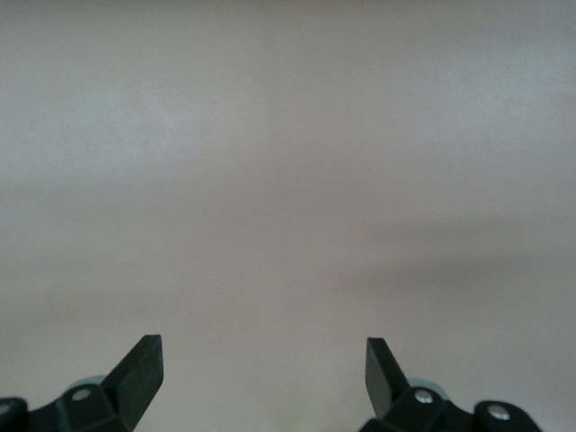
<question>Tell me the distance from the viewpoint to the spot at (24, 119). Round it.</question>
<answer>About 57 centimeters.</answer>
<question>Checking: how far is the spot at (385, 246) from the spot at (137, 321)? Round it.</question>
<answer>About 47 centimeters.</answer>
<question>Tell me the distance from the viewpoint to the spot at (435, 175). Round it.</question>
<answer>About 58 centimeters.</answer>
<question>is the camera less than 40 centimeters away from the spot at (188, 346)
Return a boolean.</question>
<answer>False</answer>
<question>How far into the scene is the spot at (552, 108), counting from the camera? Round it.</question>
<answer>About 56 centimeters.</answer>
